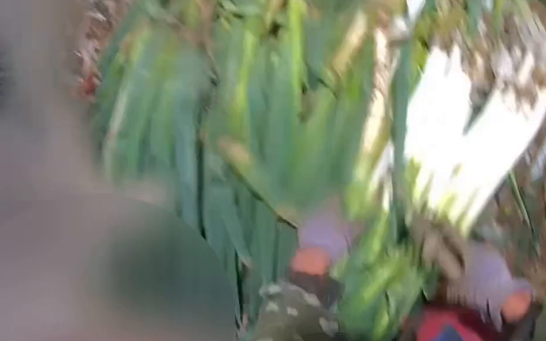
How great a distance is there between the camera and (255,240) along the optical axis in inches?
24.83

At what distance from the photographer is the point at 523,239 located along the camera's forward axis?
41.29 inches

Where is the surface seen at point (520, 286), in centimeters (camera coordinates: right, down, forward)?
(31.1, 17.0, 38.0)

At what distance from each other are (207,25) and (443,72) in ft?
1.46

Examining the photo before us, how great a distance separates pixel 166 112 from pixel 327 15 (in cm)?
33.6

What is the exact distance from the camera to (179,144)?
56.8 cm

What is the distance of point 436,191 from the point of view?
0.59 meters

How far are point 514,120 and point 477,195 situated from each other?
0.573 ft

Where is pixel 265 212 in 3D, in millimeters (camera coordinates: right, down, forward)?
(-14, 72, 622)

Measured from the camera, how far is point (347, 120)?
0.62m

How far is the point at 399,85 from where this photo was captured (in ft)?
2.02

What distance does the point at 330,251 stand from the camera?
0.49m

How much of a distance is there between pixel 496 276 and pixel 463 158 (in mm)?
275

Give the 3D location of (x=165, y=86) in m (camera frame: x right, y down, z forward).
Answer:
(-0.173, -0.125, 0.548)

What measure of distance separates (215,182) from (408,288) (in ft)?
1.18

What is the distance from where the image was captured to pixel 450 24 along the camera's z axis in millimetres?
637

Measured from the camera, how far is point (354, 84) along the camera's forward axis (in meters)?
0.62
